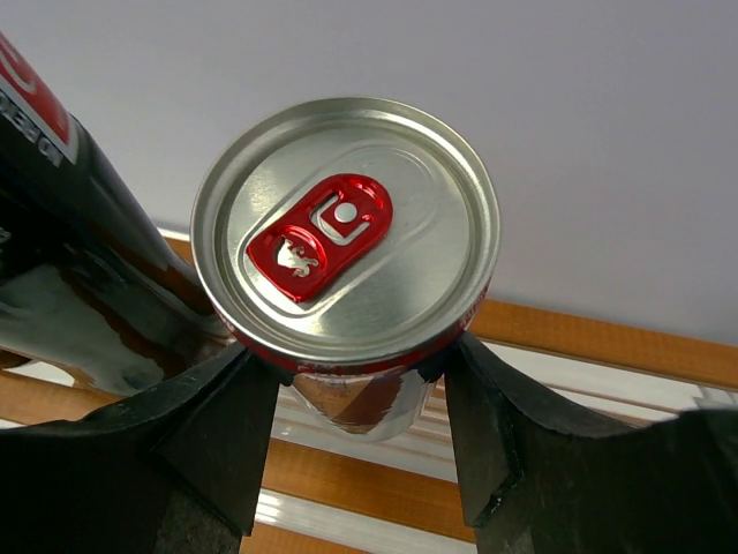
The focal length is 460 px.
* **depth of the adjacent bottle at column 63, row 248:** 0.11 m
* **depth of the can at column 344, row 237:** 0.07 m
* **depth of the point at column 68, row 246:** 0.11 m
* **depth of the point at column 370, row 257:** 0.07 m
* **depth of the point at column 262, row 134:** 0.08 m
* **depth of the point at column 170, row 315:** 0.17 m
